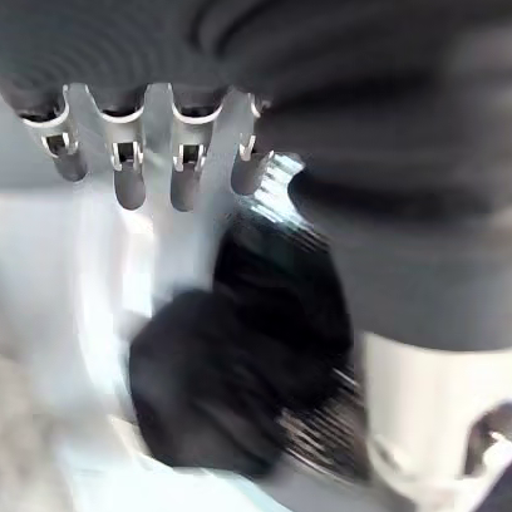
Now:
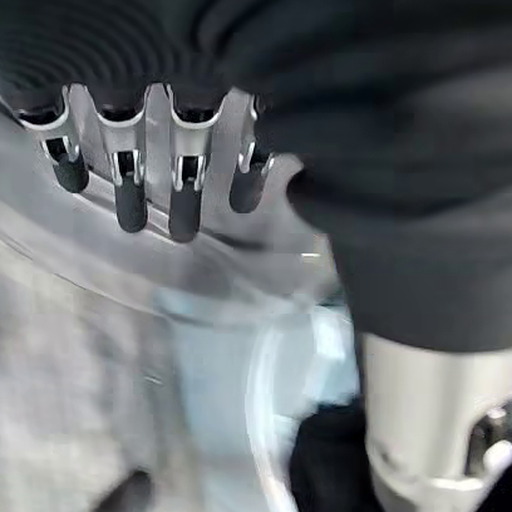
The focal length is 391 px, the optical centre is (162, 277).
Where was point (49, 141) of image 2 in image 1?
on the gripper
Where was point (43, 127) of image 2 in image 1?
on the gripper
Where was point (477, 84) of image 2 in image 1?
on the gripper
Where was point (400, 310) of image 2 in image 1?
on the gripper
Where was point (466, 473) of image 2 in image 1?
on the gripper
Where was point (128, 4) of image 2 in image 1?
on the gripper
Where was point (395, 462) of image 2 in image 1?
on the gripper
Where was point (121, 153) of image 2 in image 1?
on the gripper
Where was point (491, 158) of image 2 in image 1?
on the gripper
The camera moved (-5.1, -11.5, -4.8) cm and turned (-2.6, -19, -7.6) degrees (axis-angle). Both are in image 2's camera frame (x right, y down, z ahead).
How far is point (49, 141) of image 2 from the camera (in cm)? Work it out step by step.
In image 1: it moves with the camera, so can't triangulate
Depth by eye ≈ 12.3 cm
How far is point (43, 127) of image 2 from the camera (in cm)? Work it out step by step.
In image 1: it moves with the camera, so can't triangulate
Depth by eye ≈ 11.0 cm
